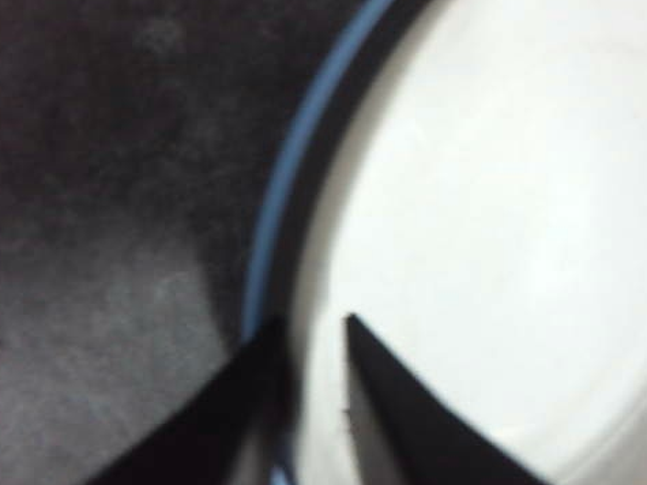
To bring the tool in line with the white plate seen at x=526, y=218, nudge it right.
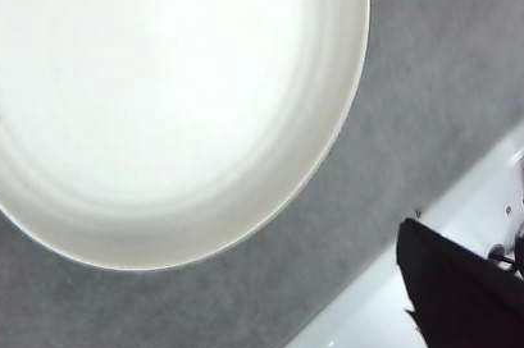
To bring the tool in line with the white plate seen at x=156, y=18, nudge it left.
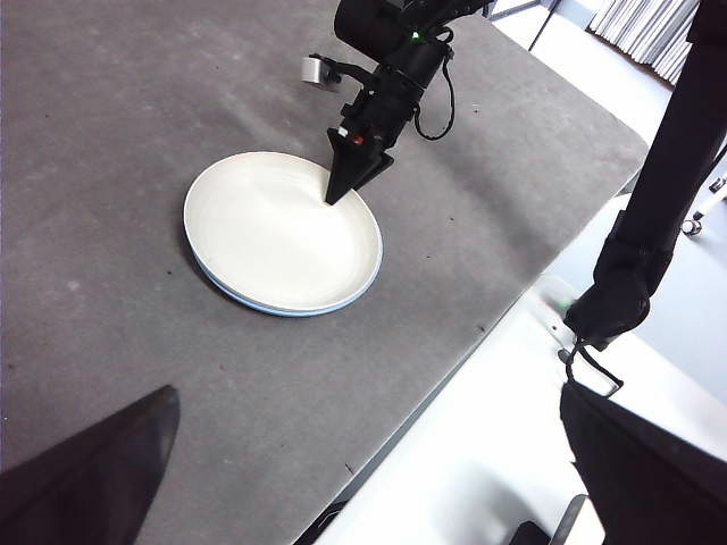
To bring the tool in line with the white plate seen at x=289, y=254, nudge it left.
